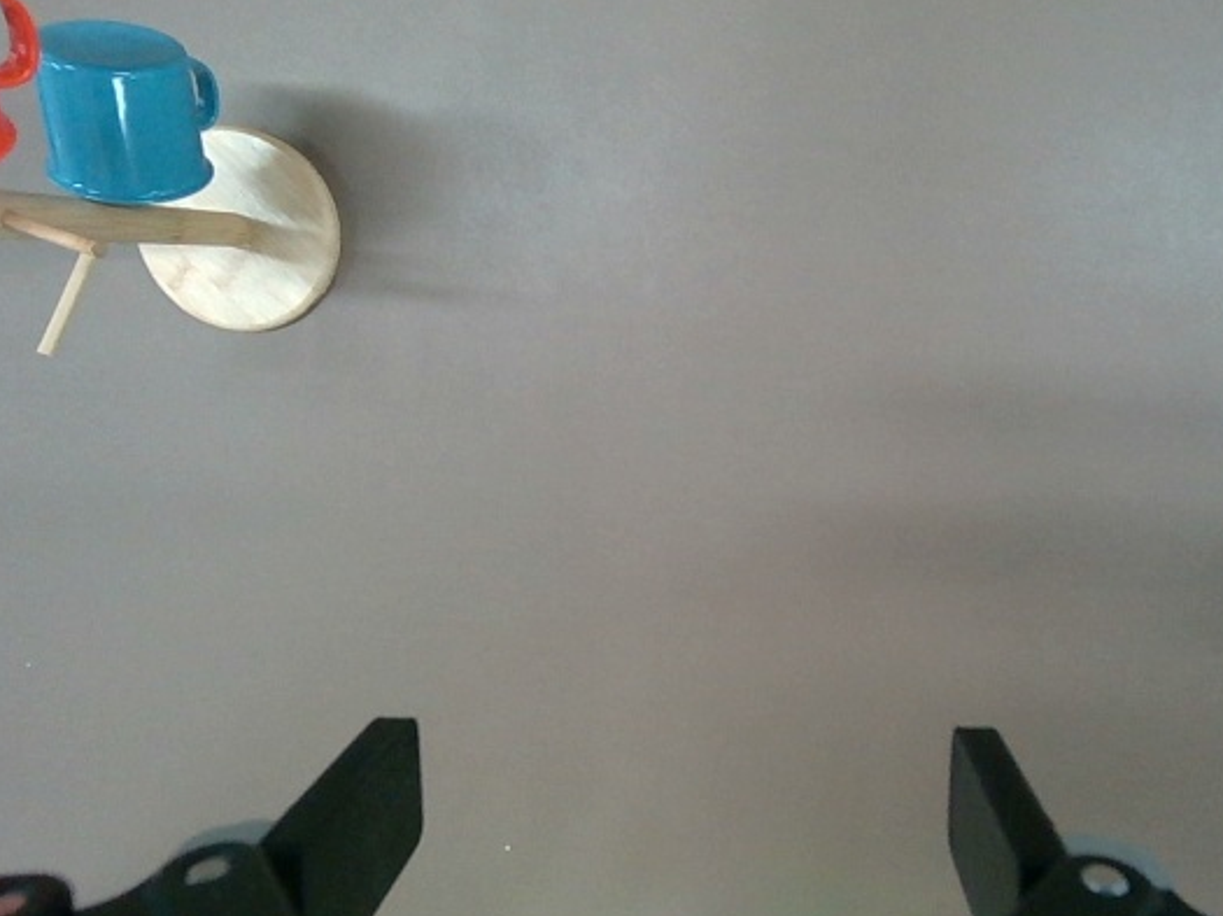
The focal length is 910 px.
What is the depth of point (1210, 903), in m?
0.690
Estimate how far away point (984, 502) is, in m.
0.631
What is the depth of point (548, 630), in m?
0.651
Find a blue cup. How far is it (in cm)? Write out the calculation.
Pixel: (126, 101)
Edges: (128, 24), (128, 201)
Size in pixels = 201 - 24 = 177 px
True size ≈ 8.8 cm
Distance = focal length × true size / size in pixels = 910 × 8.8 / 177 = 45.2 cm
